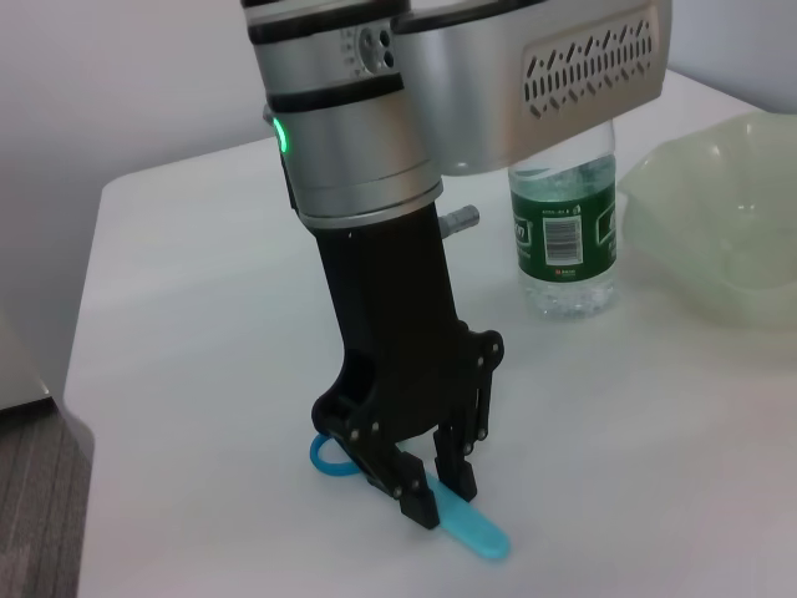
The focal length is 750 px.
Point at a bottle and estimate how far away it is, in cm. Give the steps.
Position in the image: (563, 187)
Edge pixels: (515, 220), (616, 218)
Apparent size = √((616 - 515)² + (220 - 218)²) = 101 px
Actual size ≈ 5.7 cm
Depth = focal length × actual size / apparent size = 750 × 5.7 / 101 = 42.3 cm
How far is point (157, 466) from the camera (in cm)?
41.7
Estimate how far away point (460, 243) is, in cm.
56.4
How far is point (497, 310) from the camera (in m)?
0.483
